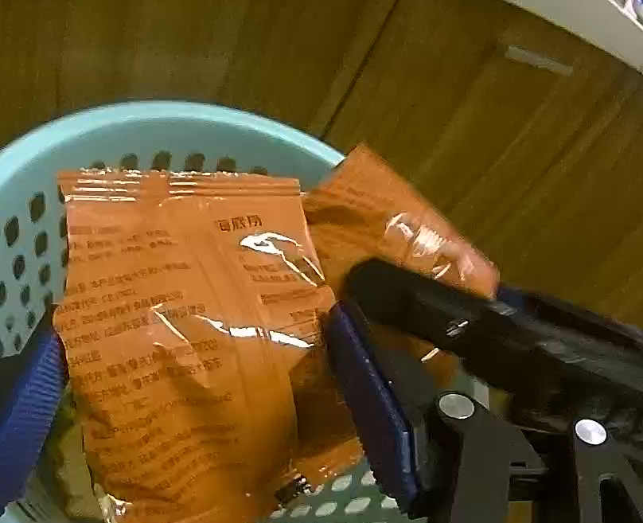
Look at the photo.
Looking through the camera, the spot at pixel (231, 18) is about 242 mm away.
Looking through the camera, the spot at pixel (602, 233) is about 669 mm away.
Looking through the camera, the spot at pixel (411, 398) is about 88 mm away.
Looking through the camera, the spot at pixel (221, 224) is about 121 mm away.
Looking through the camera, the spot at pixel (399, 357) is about 100 mm away.
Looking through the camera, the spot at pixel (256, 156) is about 288 mm away.
